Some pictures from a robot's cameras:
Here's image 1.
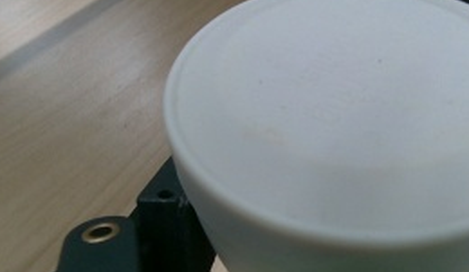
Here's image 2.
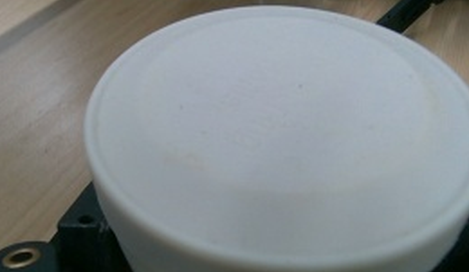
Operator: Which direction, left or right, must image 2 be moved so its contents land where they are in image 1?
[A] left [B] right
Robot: [B] right
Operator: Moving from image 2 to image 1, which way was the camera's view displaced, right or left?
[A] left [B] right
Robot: [A] left
